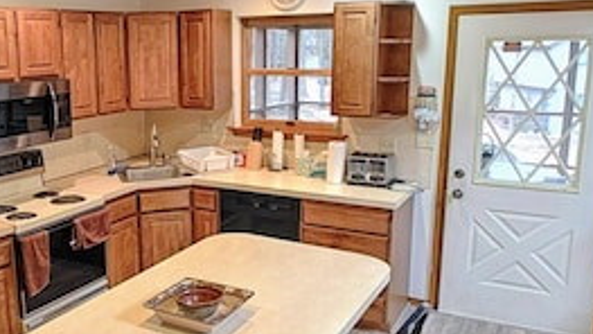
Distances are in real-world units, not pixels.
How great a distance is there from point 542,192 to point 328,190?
132 cm

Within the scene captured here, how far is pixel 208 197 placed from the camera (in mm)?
4402

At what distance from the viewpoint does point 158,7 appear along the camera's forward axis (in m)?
4.91

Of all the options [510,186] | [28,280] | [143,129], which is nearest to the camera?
[28,280]

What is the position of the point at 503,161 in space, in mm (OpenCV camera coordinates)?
(1293, -38, 4269)

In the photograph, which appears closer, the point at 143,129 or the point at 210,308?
the point at 210,308

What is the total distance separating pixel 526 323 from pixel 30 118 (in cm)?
349

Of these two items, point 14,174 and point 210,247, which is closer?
point 210,247

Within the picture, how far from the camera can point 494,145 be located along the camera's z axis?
4.27 metres

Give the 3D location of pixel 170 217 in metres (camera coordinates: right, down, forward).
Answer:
(-0.95, 0.37, 4.37)

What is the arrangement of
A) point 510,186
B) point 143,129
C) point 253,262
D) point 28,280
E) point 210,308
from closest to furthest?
point 210,308, point 253,262, point 28,280, point 510,186, point 143,129

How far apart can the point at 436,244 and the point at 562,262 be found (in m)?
0.75

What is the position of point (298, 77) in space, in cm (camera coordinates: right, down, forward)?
(-2, -68, 471)

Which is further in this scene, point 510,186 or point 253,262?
point 510,186

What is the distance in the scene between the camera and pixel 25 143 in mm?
3552

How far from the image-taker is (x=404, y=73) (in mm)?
4334

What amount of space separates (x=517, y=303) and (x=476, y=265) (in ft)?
1.12

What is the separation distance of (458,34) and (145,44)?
2.20 meters

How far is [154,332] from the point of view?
6.59ft

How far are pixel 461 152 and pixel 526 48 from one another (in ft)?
2.46

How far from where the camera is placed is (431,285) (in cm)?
453

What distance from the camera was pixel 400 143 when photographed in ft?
14.5

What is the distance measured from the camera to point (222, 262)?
269cm
